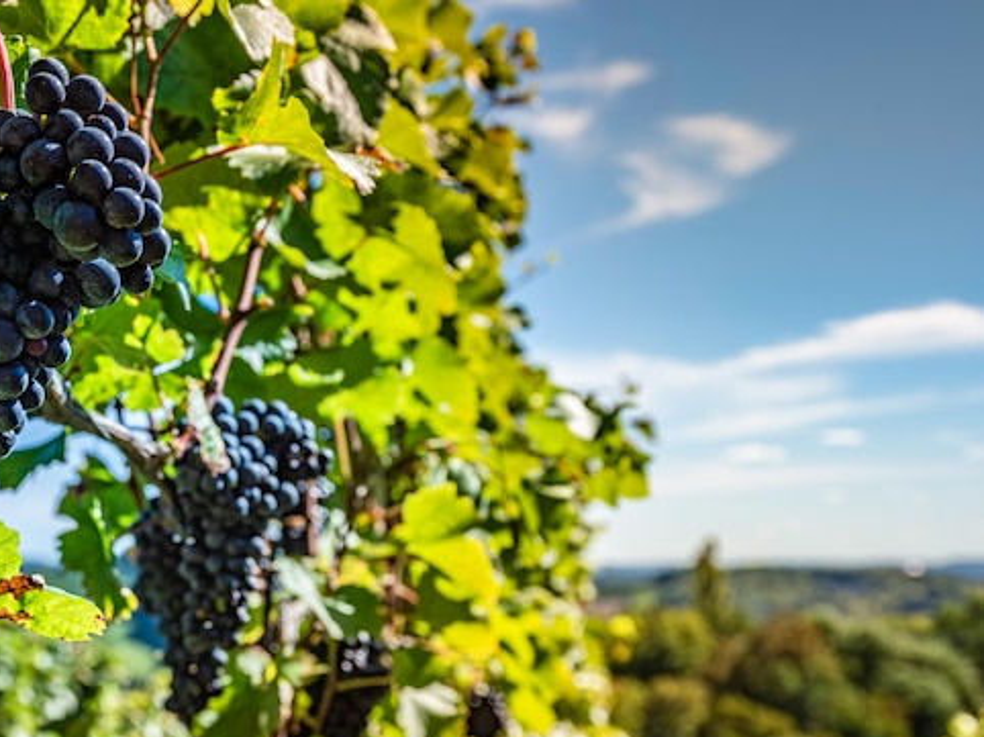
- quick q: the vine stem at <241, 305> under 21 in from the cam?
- Nope.
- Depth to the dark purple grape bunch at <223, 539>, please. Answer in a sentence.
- From where the picture was taken, the dark purple grape bunch at <223, 539> is about 30.2 in away.
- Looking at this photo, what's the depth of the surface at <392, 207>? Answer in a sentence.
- The surface at <392, 207> sits 35.2 in from the camera.
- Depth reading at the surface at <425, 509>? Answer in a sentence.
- The depth of the surface at <425, 509> is 37.8 in.
